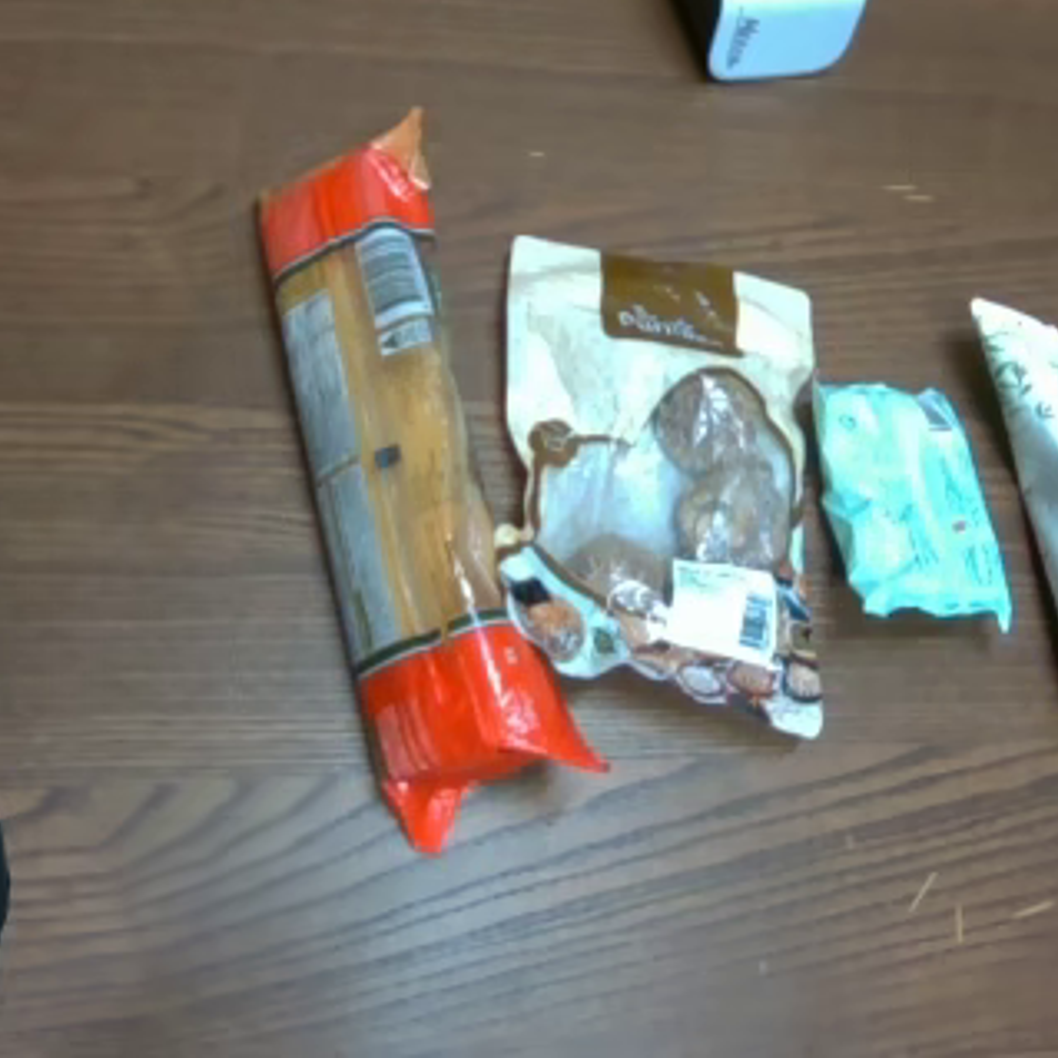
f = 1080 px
To push the small teal packet near (903,505) closer to the orange-ended long packet near (456,681), which way in the camera image should the gripper shove it, left or right? left
Scanning the photo from the right edge inward, does the small teal packet near (903,505) show up later than the orange-ended long packet near (456,681)? no
